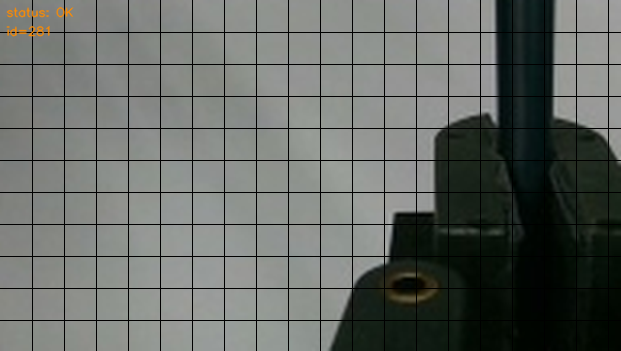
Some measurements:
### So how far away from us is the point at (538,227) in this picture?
Around 0.081m.

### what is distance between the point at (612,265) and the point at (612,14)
Around 0.224m.

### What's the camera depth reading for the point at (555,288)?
Around 0.080m.

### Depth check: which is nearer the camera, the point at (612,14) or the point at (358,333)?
The point at (358,333).

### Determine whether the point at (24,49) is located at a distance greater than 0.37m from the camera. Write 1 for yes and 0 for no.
0

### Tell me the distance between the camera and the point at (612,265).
Around 0.069m.

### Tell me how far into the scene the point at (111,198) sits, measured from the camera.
Around 0.231m.

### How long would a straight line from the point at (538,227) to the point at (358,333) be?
Around 0.030m.

